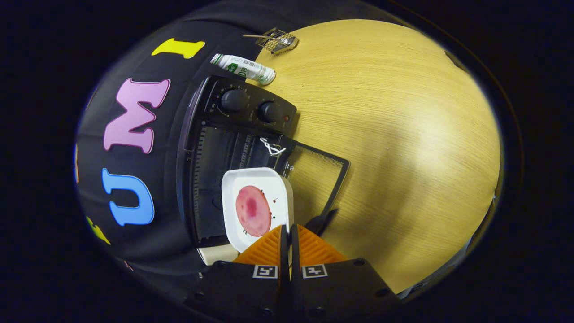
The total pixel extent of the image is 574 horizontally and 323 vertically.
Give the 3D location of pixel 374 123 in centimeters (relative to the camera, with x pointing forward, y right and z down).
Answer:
(19.5, 13.2, -8.0)

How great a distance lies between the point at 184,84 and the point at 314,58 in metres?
0.580

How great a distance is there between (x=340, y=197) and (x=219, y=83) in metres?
0.268

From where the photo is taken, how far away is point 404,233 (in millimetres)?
151

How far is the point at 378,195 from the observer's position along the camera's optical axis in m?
0.191

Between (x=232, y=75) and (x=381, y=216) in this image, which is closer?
(x=381, y=216)

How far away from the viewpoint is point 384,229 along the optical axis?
0.574 ft

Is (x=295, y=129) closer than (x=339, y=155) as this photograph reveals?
No

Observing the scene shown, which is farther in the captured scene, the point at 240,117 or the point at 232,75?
the point at 232,75

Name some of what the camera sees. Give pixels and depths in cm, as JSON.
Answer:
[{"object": "wooden table", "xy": [403, 134], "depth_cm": 16.4}]

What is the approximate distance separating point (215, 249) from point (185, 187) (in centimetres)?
38.9

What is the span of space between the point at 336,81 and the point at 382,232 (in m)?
0.319

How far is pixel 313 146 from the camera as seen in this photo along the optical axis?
271 millimetres

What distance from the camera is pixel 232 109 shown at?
166 mm

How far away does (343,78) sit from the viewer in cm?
22.1

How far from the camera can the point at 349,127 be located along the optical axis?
225 mm

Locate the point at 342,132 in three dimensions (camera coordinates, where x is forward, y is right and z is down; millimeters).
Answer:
(233, 87, -69)

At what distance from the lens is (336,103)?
23.7 centimetres
